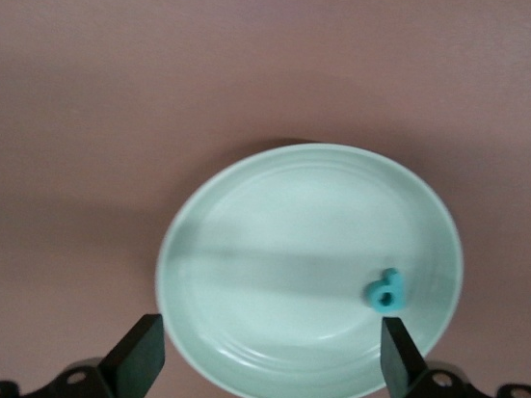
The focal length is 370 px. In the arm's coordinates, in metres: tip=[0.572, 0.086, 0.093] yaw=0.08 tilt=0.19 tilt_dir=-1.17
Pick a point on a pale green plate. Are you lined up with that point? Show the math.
Pale green plate: at (275, 248)
Spot straight below the gripper: (274, 237)
Offset right in the picture: about 0.000 m
Offset up in the picture: about -0.008 m
Picture right, in the arm's axes = (cos(yaw), sin(yaw)) = (cos(0.08), sin(0.08)) = (0.997, 0.080)
Picture up, in the arm's axes = (-sin(yaw), cos(yaw)) = (-0.080, 0.997)
Move = offset right * picture right + offset up * picture up = 0.000 * (0.997, 0.080) + (-0.008) * (-0.080, 0.997) = (0.001, -0.008) m
Goal = tip + move = (0.572, 0.086) + (0.001, -0.008) = (0.573, 0.078) m
Length of the move = sqrt(0.001^2 + (-0.008)^2) = 0.008 m
Lined up (within 0.02 m)? 0.008 < 0.02, so yes
